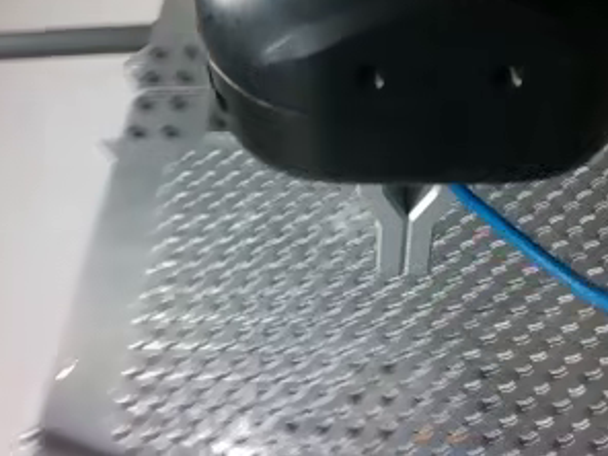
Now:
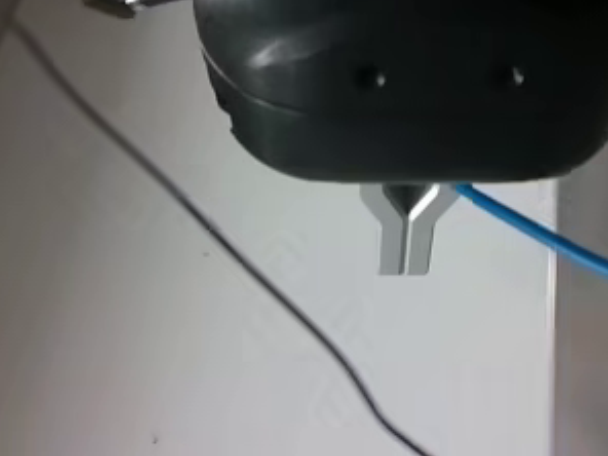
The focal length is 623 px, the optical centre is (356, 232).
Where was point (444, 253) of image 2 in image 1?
out of view
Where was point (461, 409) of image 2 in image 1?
out of view
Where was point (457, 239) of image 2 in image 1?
out of view
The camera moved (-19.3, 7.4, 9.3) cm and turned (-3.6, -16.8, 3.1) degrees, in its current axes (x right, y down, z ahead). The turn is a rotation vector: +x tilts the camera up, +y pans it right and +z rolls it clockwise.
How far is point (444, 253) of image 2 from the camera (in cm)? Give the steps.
Same point in image 1: out of view, so can't triangulate
Depth ≈ 41.9 cm
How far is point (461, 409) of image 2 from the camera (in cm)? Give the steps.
Same point in image 1: out of view, so can't triangulate
Depth ≈ 36.7 cm
